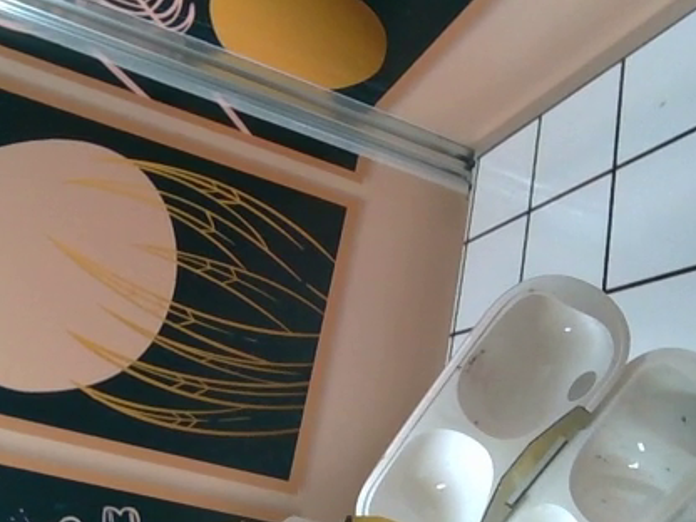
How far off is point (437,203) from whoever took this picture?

Depth: 31.7 inches.

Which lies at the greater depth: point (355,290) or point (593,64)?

Point (355,290) is further.

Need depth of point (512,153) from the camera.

Roughly 26.7 inches from the viewpoint.

